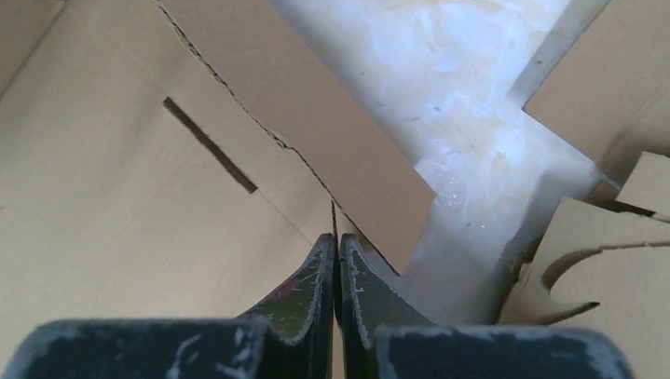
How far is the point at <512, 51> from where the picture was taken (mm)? 198
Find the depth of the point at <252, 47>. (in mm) 155
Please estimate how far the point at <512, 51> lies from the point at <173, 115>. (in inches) 7.0
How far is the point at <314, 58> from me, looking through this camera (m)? 0.174
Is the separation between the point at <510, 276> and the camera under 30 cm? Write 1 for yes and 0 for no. 1
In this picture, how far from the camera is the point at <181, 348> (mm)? 32
